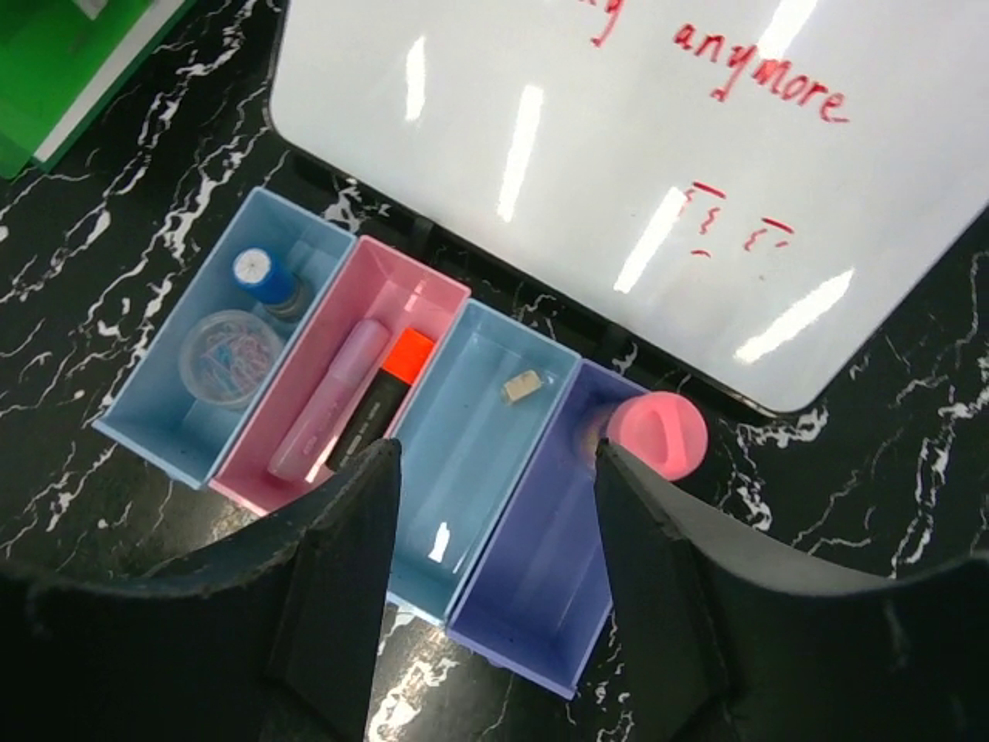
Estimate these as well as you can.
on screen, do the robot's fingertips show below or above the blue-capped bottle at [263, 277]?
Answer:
Below
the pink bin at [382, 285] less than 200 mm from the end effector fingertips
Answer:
No
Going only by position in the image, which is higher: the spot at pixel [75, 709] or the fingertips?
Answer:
The fingertips
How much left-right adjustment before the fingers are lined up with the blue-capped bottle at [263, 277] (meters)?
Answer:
Left: 0.138 m
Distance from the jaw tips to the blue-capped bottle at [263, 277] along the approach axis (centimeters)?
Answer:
About 19.5 cm
